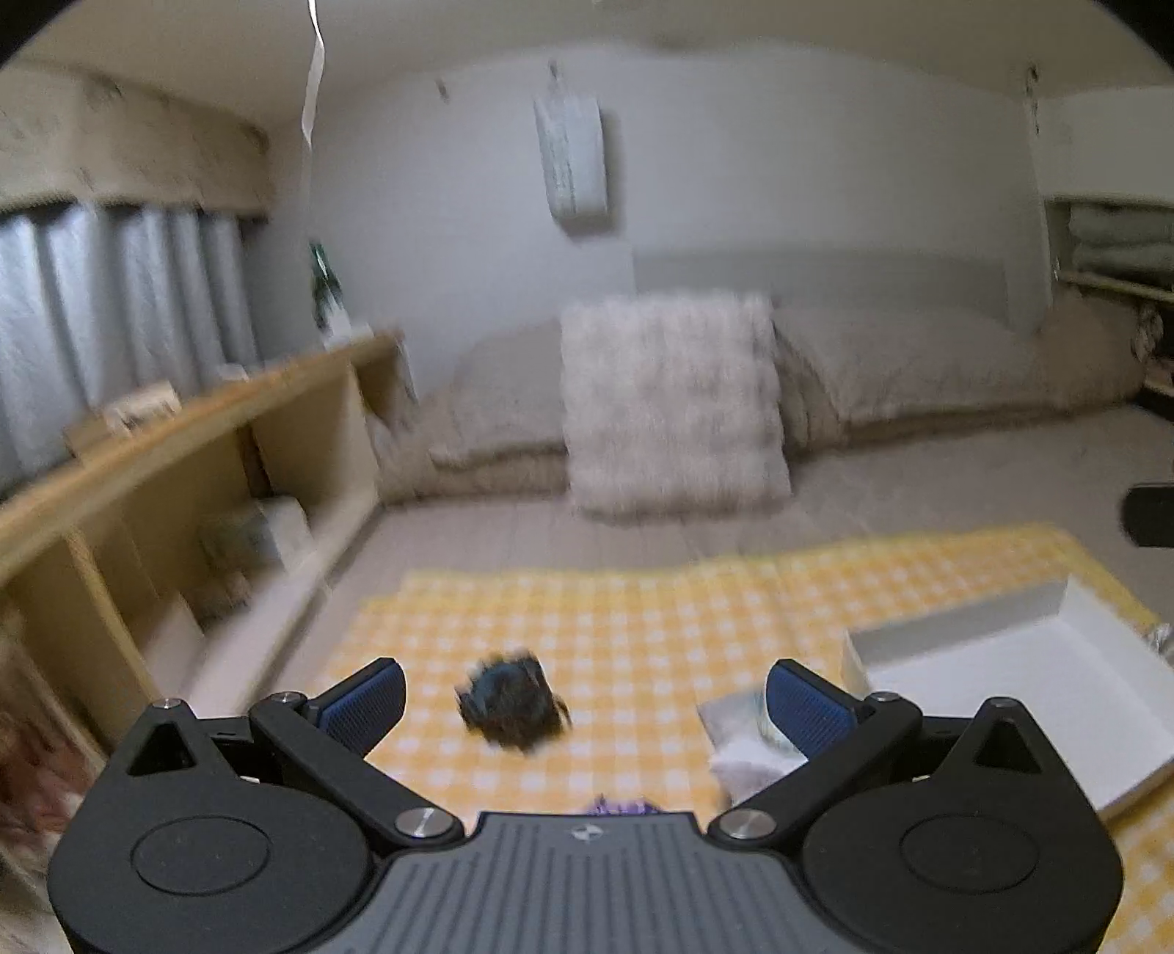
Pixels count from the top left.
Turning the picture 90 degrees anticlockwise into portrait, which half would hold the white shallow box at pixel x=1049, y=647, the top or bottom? top
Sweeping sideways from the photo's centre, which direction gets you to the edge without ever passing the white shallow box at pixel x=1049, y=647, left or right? left
